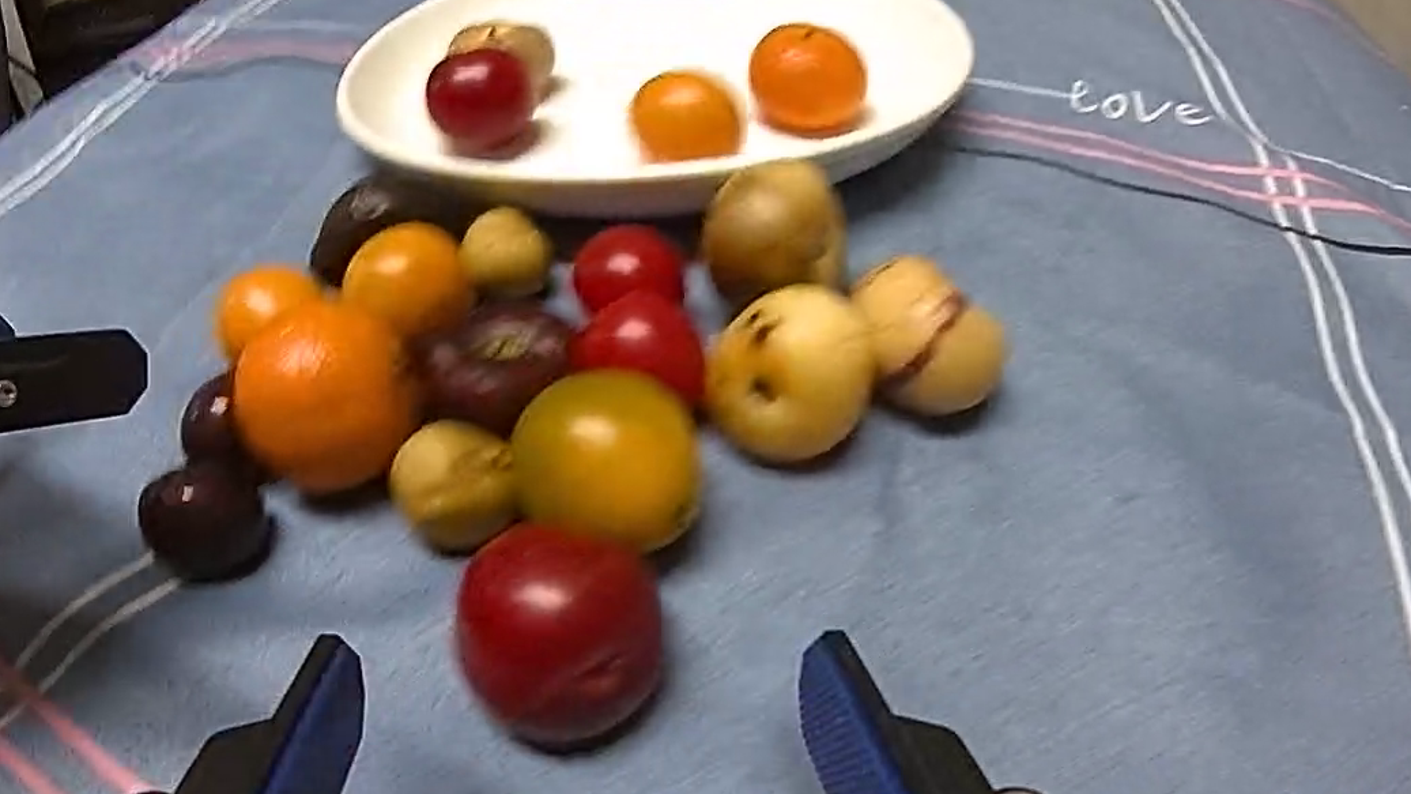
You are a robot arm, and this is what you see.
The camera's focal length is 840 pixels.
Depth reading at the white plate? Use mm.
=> Around 382 millimeters.
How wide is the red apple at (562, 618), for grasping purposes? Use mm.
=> Maybe 35 millimeters.
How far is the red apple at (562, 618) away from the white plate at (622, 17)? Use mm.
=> The distance is about 345 millimeters.
